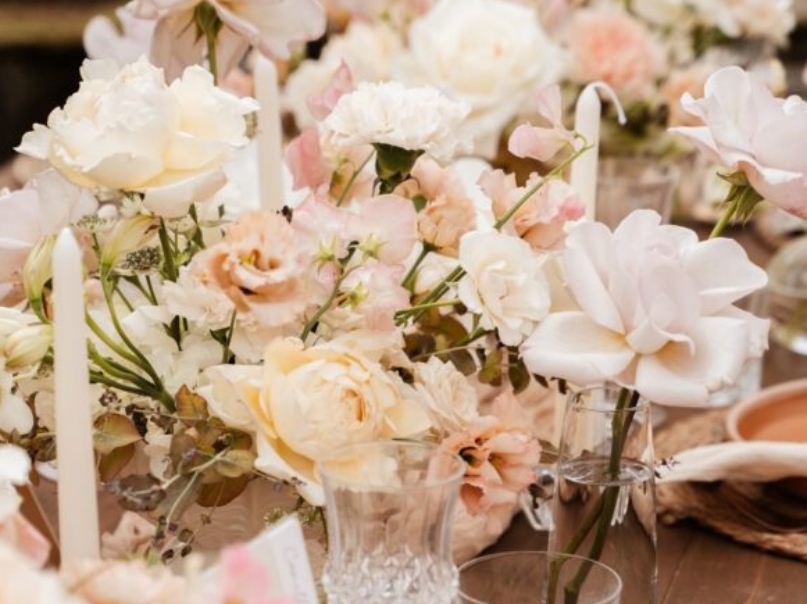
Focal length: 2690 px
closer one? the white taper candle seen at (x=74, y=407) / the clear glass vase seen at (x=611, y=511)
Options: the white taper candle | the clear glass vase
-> the white taper candle
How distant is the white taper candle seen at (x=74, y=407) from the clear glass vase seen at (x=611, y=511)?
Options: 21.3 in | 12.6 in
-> 12.6 in
